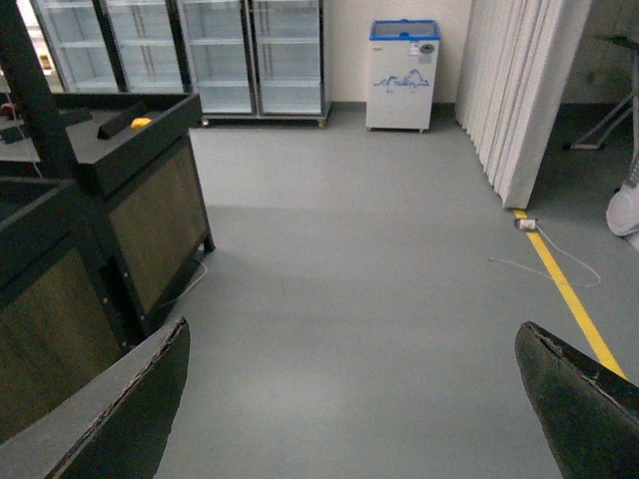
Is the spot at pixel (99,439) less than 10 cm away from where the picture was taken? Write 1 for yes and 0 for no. 1
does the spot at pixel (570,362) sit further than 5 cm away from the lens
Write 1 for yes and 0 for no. 1
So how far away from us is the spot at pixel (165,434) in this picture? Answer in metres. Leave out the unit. 0.087
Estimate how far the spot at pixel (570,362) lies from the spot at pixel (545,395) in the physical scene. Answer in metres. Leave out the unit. 0.011
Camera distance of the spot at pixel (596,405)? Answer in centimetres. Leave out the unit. 7.5
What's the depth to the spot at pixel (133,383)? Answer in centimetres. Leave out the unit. 7.4
